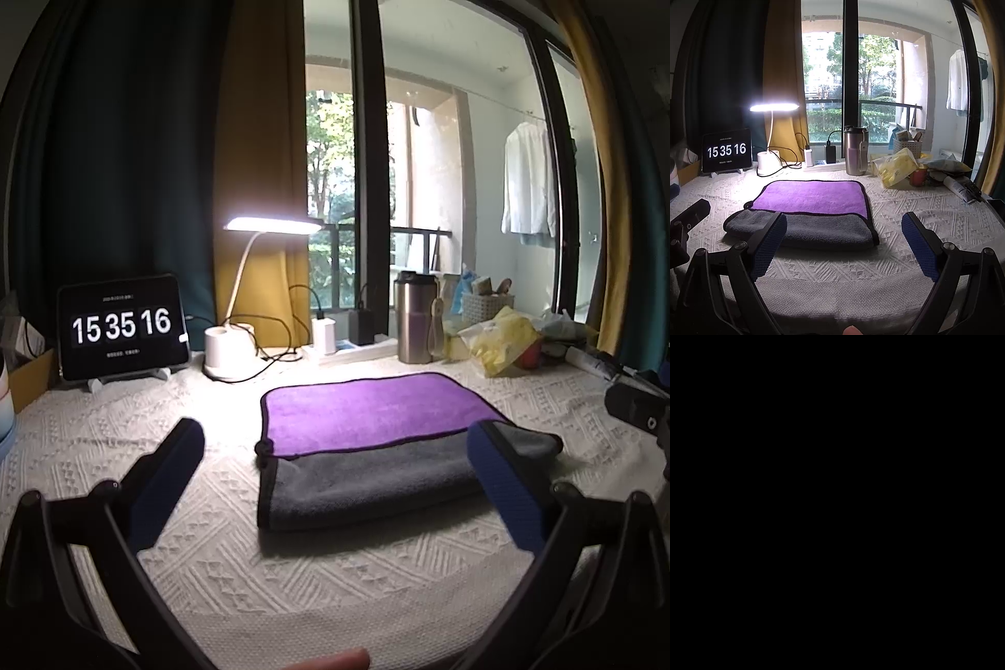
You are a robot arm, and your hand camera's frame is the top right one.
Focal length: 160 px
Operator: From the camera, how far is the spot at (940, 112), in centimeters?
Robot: It's roughly 191 centimeters from the lens.
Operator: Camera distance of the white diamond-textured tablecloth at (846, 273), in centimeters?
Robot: Somewhere near 19 centimeters.
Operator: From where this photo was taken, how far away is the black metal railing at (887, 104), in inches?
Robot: 88 inches.
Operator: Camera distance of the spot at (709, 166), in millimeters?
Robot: Somewhere near 518 millimeters.
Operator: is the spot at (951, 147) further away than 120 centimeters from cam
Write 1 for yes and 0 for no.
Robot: 1
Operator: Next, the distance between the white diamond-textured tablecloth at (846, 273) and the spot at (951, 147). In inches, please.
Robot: 105 inches or so.
